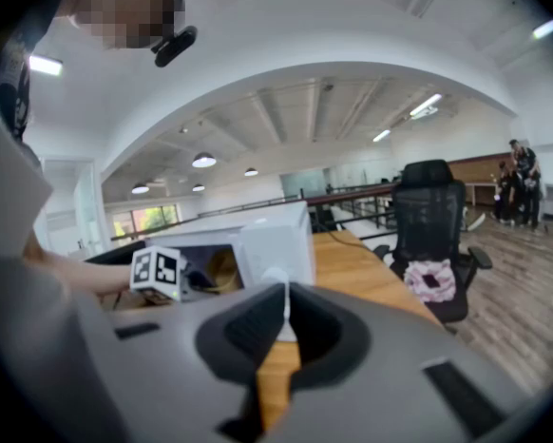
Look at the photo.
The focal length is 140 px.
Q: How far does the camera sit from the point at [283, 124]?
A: Maybe 3.88 metres.
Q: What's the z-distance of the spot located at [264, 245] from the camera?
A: It's roughly 0.20 metres from the lens.
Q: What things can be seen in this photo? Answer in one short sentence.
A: In view are a gripper, a white box-like object, a cube with black-and-white markers, a wooden table, an office chair with a cloth on it, hanging lamps, a railing and some people.
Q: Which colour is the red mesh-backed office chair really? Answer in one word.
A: Black
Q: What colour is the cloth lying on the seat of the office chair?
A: The cloth on the seat is pink and white.
